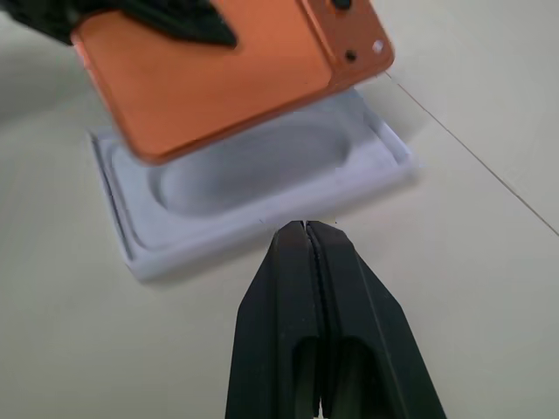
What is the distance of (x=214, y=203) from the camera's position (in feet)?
0.677

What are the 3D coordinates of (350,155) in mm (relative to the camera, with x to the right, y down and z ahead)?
(53, -37, 240)

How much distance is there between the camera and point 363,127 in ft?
0.842

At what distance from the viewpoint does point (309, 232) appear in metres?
0.084

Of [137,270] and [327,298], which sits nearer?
[327,298]

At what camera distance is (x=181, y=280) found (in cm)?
18.0

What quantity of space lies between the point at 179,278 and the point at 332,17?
0.532 ft

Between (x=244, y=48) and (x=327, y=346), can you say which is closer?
(x=327, y=346)

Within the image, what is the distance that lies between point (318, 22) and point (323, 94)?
38mm

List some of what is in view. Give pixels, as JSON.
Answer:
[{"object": "phone", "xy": [227, 74]}]

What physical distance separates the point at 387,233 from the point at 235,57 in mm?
132

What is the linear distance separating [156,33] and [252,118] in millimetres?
62

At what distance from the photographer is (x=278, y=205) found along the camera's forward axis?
0.691 feet

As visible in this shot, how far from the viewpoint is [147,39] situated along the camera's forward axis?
16.8 centimetres

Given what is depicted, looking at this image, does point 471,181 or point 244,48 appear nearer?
point 244,48

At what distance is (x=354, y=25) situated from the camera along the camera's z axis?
7.46 inches

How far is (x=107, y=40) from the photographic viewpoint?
165 millimetres

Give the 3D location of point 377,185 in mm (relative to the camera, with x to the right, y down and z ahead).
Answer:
(68, -16, 228)
